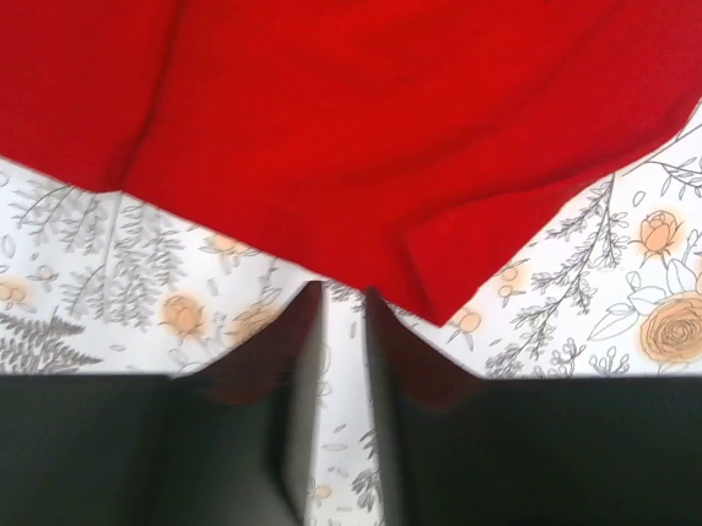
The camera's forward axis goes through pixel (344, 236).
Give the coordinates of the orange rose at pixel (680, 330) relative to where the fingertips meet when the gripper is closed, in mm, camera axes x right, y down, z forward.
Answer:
(165, 28, 82)
